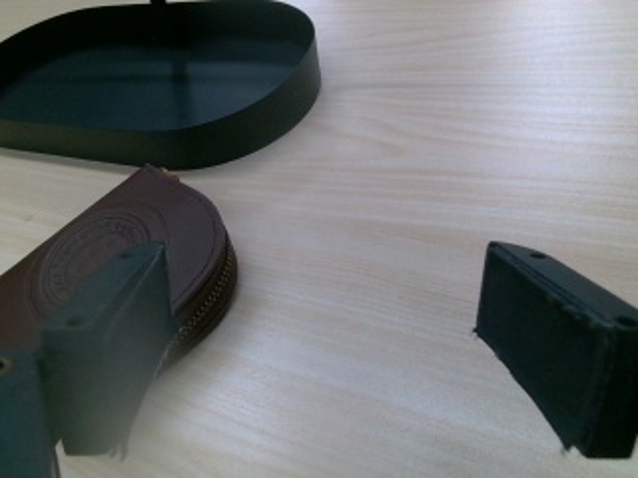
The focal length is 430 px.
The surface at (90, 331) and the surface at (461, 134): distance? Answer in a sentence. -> Going straight from the surface at (90, 331) to the surface at (461, 134) covers 218 mm.
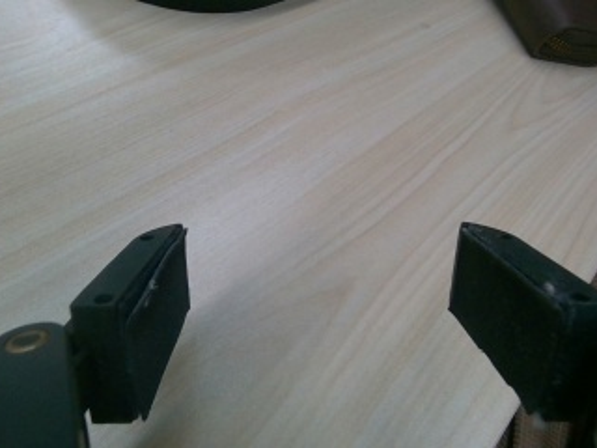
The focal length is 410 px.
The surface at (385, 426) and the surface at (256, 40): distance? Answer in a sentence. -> Going straight from the surface at (385, 426) to the surface at (256, 40) covers 176 mm.
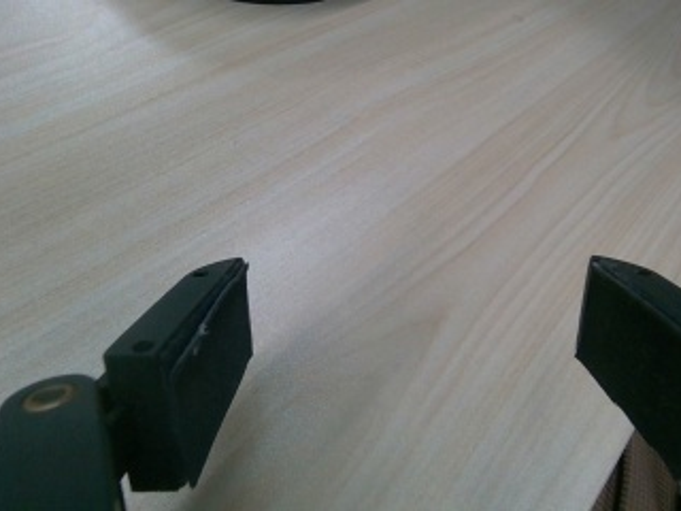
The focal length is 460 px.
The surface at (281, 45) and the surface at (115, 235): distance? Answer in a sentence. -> Going straight from the surface at (281, 45) to the surface at (115, 235) covers 103 mm.
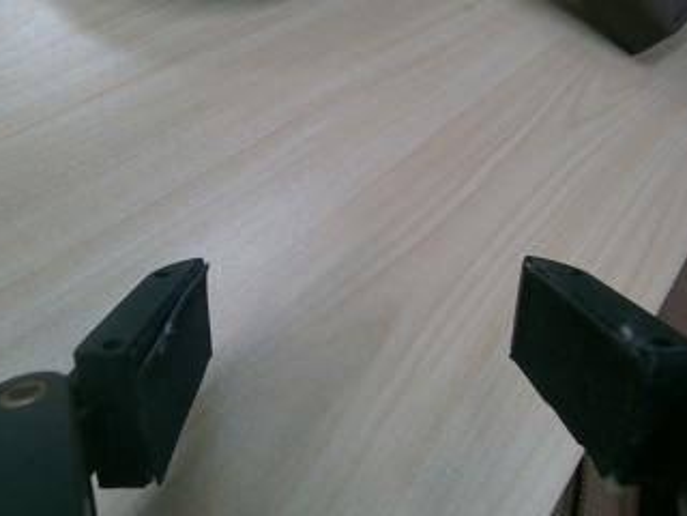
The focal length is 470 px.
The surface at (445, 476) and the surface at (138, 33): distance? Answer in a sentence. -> Going straight from the surface at (445, 476) to the surface at (138, 33) covers 183 mm.
